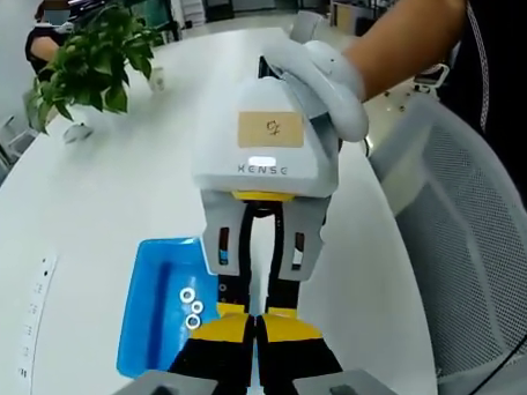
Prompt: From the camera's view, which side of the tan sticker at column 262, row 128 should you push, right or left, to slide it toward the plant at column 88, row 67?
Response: right

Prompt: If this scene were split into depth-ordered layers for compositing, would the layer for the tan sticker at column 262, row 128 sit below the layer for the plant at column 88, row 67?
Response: no

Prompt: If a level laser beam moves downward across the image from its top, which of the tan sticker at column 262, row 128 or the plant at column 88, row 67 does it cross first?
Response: the plant

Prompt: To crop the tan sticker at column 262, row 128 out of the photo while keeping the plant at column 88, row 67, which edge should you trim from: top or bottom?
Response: bottom

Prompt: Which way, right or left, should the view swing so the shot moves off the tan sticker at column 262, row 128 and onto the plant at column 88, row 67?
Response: left

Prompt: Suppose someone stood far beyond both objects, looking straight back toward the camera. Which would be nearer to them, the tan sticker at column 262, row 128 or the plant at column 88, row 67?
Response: the plant

